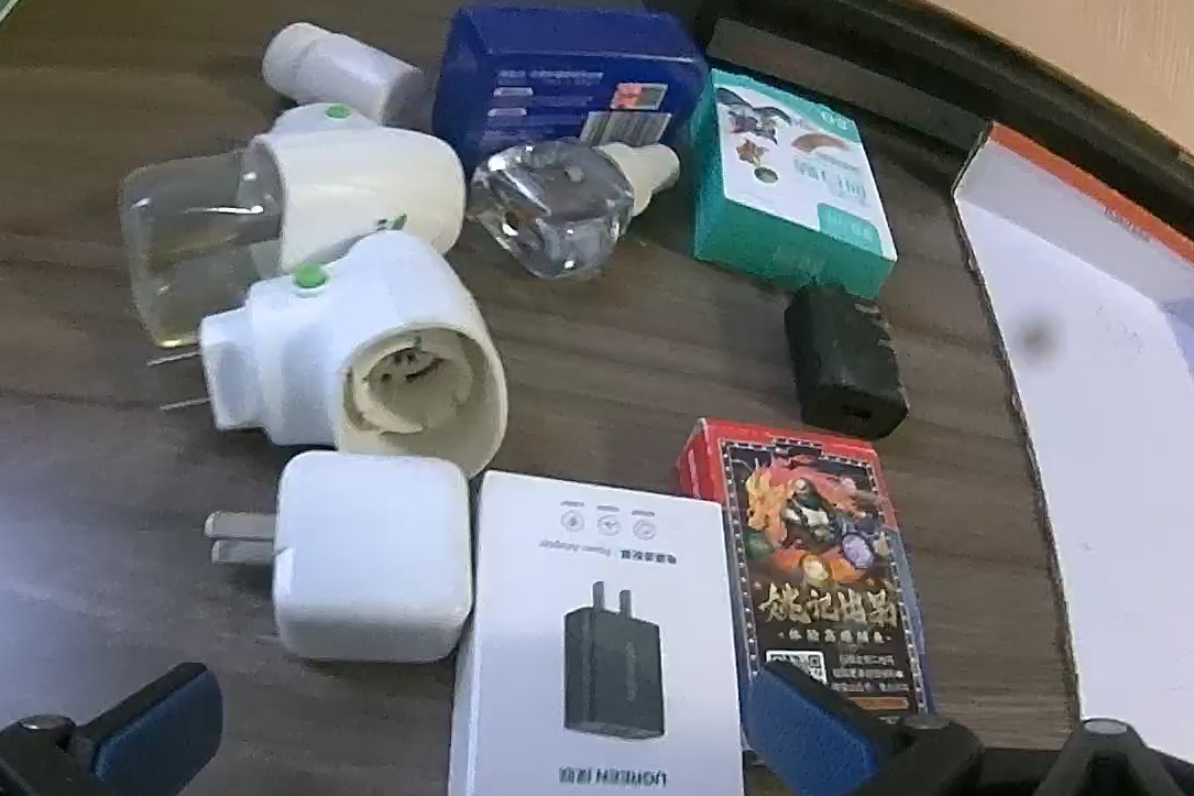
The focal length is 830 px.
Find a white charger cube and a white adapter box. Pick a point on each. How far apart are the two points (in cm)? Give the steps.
White charger cube: pixel (370, 575), depth ≈ 16.5 cm
White adapter box: pixel (597, 657), depth ≈ 16.8 cm
Offset in the image plane ≈ 5.0 cm
Depth offset = 16.8 − 16.5 = 0.3 cm
Straight-line distance = √(offset in the image plane² + depth offset²) = √(5.0² + 0.3²) = 5.0 cm
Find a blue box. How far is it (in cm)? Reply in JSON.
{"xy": [558, 74], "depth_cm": 24.5}
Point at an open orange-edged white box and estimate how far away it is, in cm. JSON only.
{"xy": [1152, 448], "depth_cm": 28.5}
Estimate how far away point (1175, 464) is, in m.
0.284
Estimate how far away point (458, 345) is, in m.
0.189
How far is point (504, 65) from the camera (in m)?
0.236
